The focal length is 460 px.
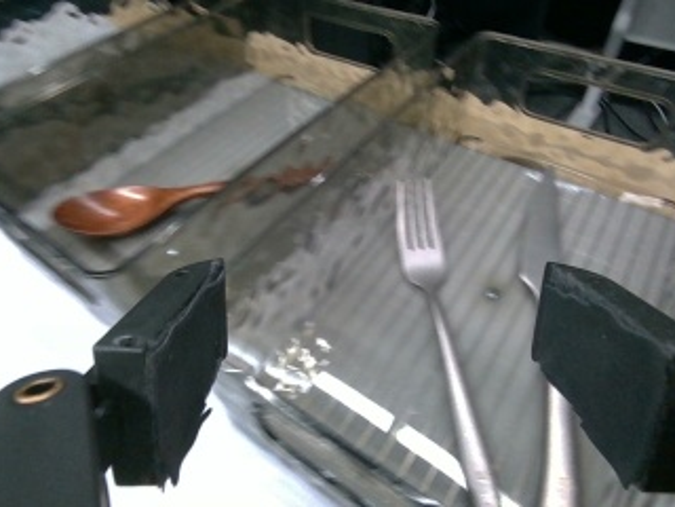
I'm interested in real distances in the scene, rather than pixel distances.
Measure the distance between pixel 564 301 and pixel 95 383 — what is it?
0.082 meters

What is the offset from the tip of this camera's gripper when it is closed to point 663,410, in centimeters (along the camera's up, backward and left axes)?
(-1.6, 4.7, -3.8)

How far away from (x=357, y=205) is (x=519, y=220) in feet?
0.348

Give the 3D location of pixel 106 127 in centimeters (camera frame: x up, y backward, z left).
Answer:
(8.9, -32.4, 16.4)

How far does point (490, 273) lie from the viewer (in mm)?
252

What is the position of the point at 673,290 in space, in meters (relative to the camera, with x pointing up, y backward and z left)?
(-0.018, -0.223, -0.164)

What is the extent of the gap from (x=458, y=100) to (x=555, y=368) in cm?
25.0

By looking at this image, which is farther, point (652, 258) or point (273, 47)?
point (273, 47)

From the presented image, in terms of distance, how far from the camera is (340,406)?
20.9 centimetres

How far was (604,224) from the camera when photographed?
0.887 ft

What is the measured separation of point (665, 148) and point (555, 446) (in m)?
0.185

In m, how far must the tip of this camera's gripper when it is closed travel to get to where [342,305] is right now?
0.132

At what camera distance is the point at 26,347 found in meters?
0.237

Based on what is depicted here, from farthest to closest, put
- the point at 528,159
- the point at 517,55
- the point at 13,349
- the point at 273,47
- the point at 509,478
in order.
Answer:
the point at 273,47, the point at 528,159, the point at 517,55, the point at 13,349, the point at 509,478

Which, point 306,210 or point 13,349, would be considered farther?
point 13,349

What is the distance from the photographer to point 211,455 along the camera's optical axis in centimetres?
19.6

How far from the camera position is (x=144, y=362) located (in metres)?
0.062

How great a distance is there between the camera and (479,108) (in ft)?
1.016

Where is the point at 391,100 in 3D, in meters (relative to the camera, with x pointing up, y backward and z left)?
(0.093, -0.279, -0.033)

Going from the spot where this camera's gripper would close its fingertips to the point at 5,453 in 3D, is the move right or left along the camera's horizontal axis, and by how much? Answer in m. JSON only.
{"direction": "left", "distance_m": 0.044}

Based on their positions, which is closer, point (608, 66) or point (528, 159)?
point (608, 66)

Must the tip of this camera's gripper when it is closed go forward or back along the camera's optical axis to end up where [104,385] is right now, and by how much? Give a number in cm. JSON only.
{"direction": "back", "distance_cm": 4.9}

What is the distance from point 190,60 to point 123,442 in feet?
1.158

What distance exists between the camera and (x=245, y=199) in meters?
0.211

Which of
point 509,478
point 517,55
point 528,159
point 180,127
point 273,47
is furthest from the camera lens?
point 273,47

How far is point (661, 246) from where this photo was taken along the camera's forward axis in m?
0.258

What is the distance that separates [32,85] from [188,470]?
248 mm
